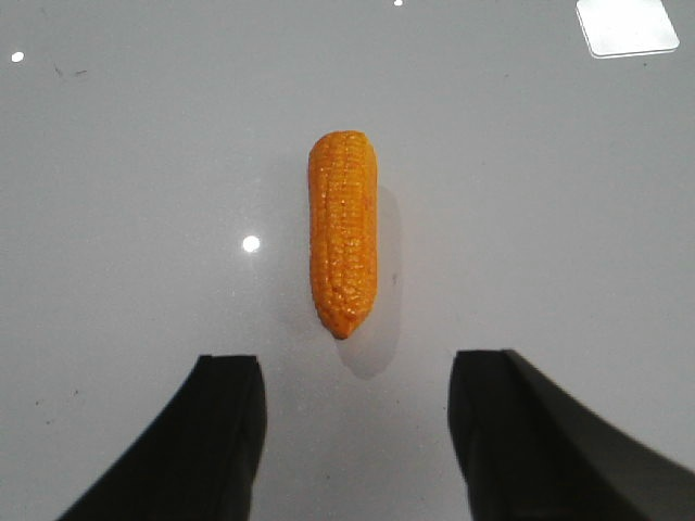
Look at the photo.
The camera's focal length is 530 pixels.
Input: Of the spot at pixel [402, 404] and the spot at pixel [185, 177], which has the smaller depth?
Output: The spot at pixel [402, 404]
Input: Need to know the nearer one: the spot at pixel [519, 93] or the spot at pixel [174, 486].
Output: The spot at pixel [174, 486]
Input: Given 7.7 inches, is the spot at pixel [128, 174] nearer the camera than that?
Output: No
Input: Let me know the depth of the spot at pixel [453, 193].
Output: 14.1 inches
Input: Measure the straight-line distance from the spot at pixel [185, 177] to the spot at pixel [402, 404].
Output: 8.7 inches
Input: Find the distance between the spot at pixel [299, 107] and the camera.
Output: 16.1 inches
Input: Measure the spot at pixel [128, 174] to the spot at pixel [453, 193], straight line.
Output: 9.2 inches
